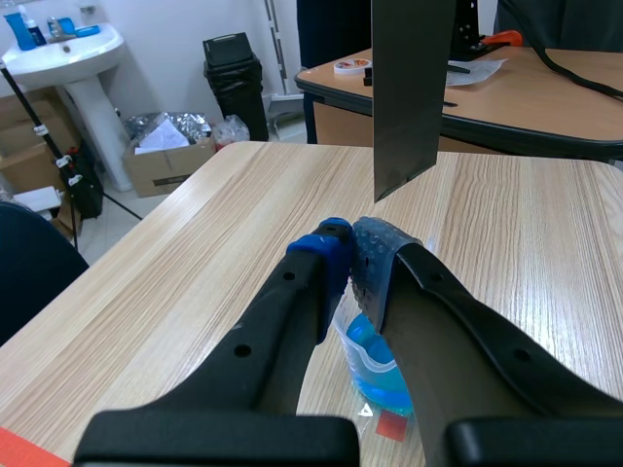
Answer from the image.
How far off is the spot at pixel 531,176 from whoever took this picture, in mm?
Roughly 491 millimeters.
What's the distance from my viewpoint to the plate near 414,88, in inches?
Roughly 5.8 inches.
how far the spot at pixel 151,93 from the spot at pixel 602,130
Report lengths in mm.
Roughly 2304 millimeters.
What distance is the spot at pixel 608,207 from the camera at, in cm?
Roughly 42.5 centimeters.
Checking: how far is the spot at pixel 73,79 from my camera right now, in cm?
Roughly 185.1 centimeters.
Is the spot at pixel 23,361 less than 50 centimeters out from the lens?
Yes.
